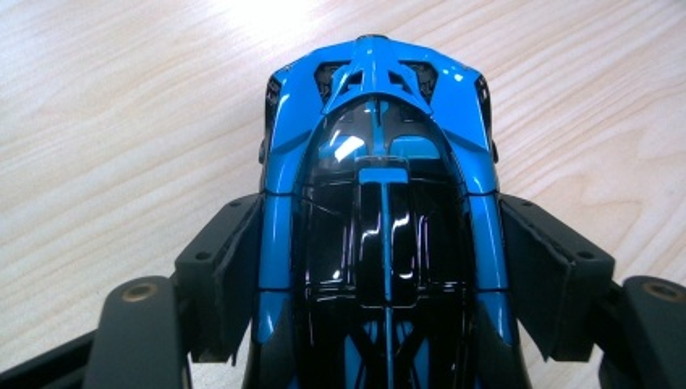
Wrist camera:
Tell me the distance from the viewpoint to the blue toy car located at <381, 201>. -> The camera is 8.1 centimeters from the blue toy car located at <381, 201>.
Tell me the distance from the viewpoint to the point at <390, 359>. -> The camera is 7.4 centimeters from the point at <390, 359>.
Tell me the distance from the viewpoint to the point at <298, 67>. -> The camera is 9.7 centimeters from the point at <298, 67>.
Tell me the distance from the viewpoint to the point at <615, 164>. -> The camera is 15.1 centimeters from the point at <615, 164>.
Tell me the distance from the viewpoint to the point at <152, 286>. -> The camera is 6.3 centimeters from the point at <152, 286>.
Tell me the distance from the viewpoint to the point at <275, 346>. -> The camera is 7.4 centimeters from the point at <275, 346>.
